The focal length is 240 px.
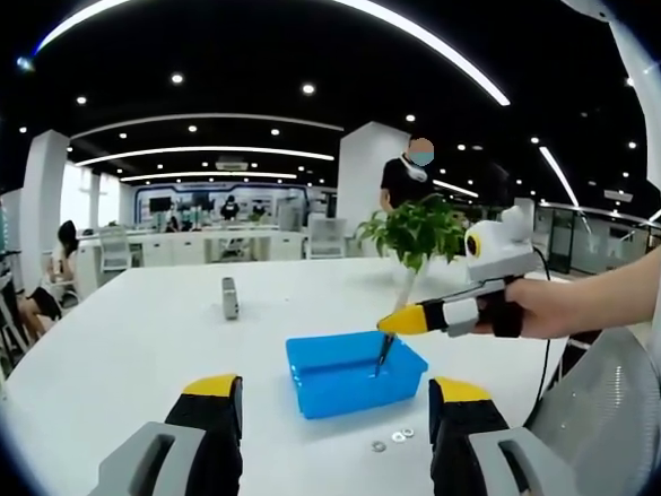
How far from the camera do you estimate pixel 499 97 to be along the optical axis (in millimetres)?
1443

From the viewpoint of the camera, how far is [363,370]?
0.326 m

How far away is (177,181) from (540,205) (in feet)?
27.343

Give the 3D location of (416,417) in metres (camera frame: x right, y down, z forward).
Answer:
(0.102, 0.203, 0.221)

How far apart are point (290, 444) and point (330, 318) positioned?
0.350 meters

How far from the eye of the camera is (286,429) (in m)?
0.204

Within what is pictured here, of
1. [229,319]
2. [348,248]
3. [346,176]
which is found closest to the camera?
[229,319]

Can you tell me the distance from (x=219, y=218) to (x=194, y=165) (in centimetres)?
147.9

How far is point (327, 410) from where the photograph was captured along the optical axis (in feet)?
0.734

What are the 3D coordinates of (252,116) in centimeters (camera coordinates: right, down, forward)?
(-127.9, -215.5, 333.5)

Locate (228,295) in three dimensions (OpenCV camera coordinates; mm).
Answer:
(-219, 99, 472)

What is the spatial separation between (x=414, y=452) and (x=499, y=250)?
0.226 metres

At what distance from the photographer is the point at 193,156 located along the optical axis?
4.608 metres

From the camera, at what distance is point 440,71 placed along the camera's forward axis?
194.8cm

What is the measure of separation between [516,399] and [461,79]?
308.9 centimetres

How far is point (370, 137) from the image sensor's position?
131.98 inches

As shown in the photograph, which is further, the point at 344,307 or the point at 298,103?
the point at 298,103

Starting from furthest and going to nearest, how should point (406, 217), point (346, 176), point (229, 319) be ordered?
1. point (346, 176)
2. point (406, 217)
3. point (229, 319)

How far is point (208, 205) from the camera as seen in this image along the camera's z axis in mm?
4903

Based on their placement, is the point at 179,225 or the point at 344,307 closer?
the point at 344,307

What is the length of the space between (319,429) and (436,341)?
305mm

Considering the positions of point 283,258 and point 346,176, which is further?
point 346,176

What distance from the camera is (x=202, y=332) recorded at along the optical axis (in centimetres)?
40.3
